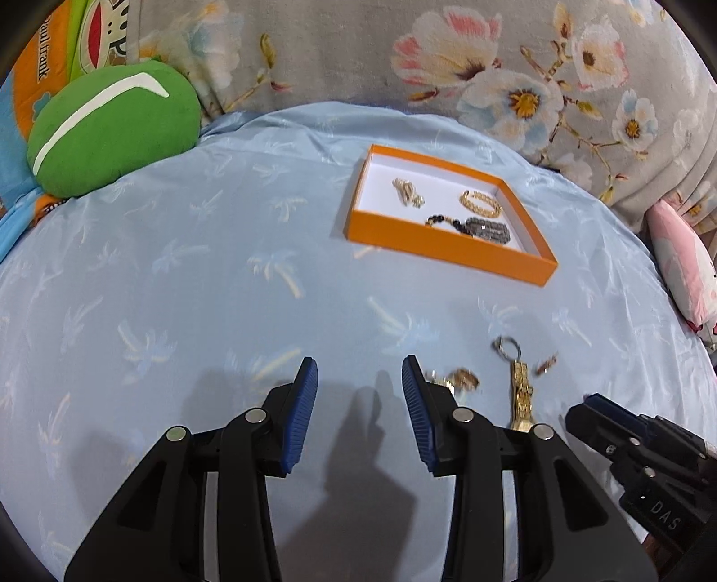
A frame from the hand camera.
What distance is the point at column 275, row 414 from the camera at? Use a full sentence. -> Looking through the camera, the point at column 275, row 414 is about 7.9 centimeters away.
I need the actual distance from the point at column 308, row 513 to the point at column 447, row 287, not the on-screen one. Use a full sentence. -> distance from the point at column 308, row 513 to the point at column 447, row 287 is roughly 18.3 centimeters
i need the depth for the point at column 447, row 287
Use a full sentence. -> In this image, the depth of the point at column 447, row 287 is roughly 21.3 centimeters.
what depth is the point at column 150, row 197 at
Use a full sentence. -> From the viewpoint of this photo, the point at column 150, row 197 is 24.6 centimeters away.
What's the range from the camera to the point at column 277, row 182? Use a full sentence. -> Relative to the camera, the point at column 277, row 182 sits at a depth of 29.3 centimeters.
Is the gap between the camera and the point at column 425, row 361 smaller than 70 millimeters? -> no
